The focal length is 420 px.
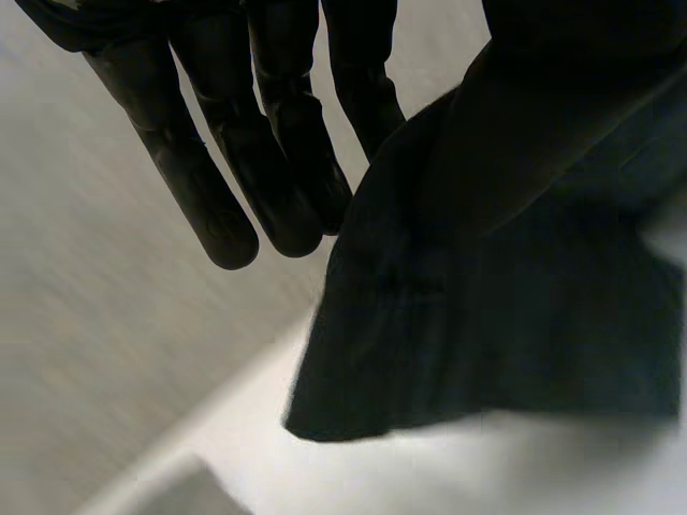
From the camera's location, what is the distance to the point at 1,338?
1.550 ft

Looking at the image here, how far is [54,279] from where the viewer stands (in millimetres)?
495

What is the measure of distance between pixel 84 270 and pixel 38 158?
140mm

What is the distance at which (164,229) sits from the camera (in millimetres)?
551

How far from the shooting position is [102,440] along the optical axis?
20.46 inches

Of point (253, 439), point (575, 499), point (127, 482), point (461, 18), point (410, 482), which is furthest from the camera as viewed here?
point (461, 18)

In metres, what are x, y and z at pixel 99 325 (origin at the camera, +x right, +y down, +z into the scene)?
(-0.303, 0.080, 0.517)

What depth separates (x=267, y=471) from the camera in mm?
378

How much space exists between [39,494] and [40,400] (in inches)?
4.31

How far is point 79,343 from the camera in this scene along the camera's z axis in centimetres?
50.7

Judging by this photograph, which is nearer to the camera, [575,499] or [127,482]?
[575,499]

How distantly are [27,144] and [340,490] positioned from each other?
0.504 meters

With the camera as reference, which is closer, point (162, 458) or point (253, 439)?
point (253, 439)

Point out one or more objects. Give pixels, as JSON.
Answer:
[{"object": "cloth", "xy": [516, 321]}]

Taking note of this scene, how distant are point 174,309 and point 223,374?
11.5cm

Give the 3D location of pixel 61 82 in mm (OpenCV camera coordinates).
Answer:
(-336, -213, 496)

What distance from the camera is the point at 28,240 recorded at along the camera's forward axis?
0.483 metres

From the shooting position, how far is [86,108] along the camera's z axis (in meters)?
0.508
